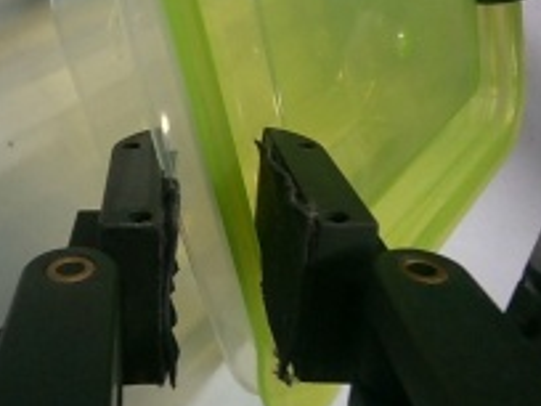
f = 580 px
> Which is farther from the spot the photo was taken from, the surface at (41,279) or the surface at (428,6)?
Depth comparison of the surface at (41,279) and the surface at (428,6): the farther is the surface at (428,6).
> How much distance separates the camera from the surface at (422,38)?
The scene depth at the surface at (422,38) is 0.200 meters.
> How far away from the viewer does the surface at (96,184) sit?
From the lens, the surface at (96,184) is about 0.147 meters away.
> Need depth of the surface at (316,22) from the camera.
The surface at (316,22) has a depth from the camera of 0.170 meters.
> Say which is more distant from the camera: the surface at (407,293) or the surface at (452,128).
Depth comparison of the surface at (407,293) and the surface at (452,128): the farther is the surface at (452,128).
> Tell me the distance between the surface at (407,293) and the surface at (428,6).
The surface at (428,6) lies at a distance from the surface at (407,293) of about 0.151 meters.
> Distance between the surface at (41,279) and the surface at (316,22) please
Taking depth into account, the surface at (41,279) and the surface at (316,22) are 0.128 meters apart.
